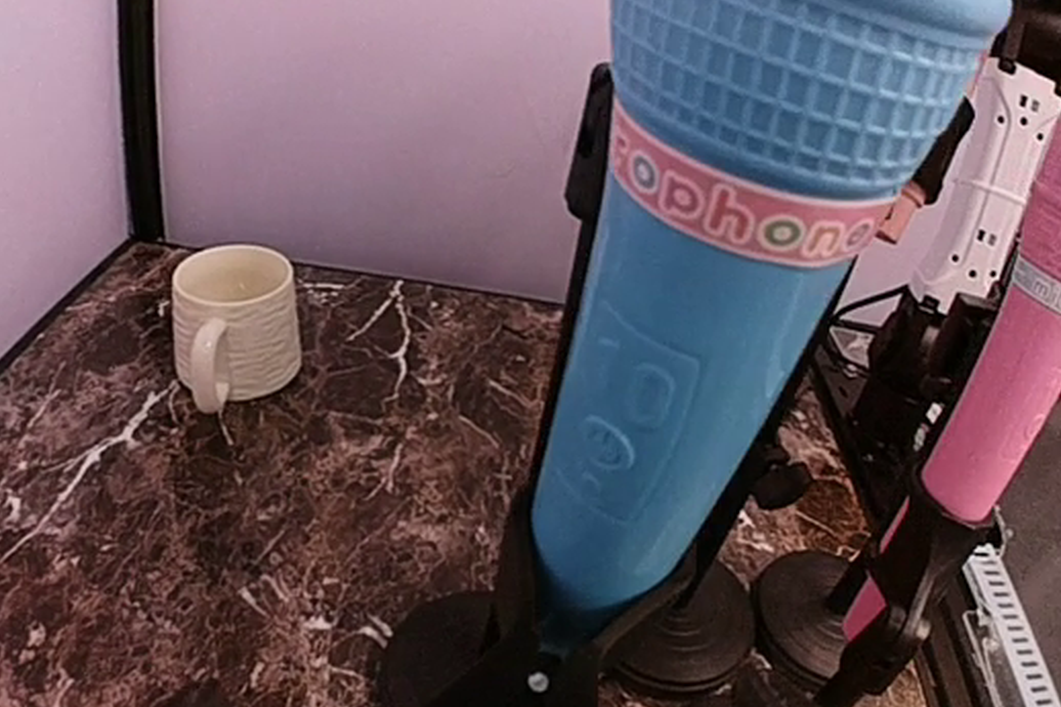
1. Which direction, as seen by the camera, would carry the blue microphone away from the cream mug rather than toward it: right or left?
right
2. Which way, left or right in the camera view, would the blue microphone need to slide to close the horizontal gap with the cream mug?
left
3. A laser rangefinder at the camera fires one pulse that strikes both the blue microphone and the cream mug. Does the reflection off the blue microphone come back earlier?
yes
